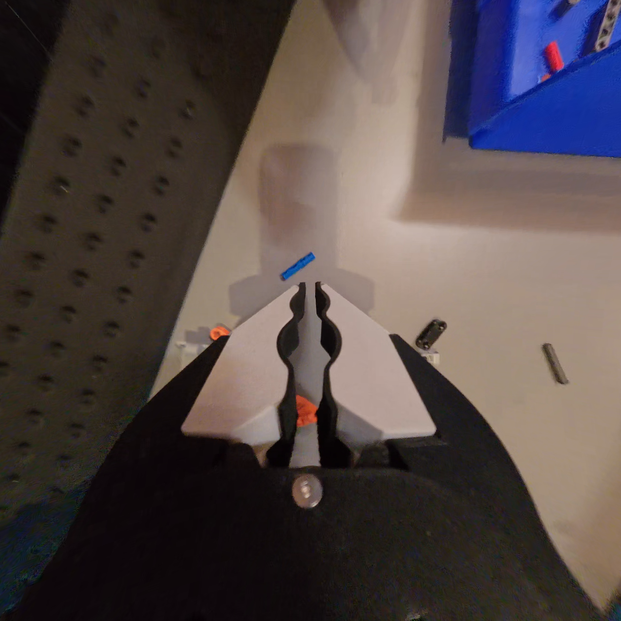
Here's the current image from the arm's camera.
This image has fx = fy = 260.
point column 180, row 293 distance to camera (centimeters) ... 16.2
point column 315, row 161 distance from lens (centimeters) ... 16.4
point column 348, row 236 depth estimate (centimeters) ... 17.0
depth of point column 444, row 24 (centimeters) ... 15.9
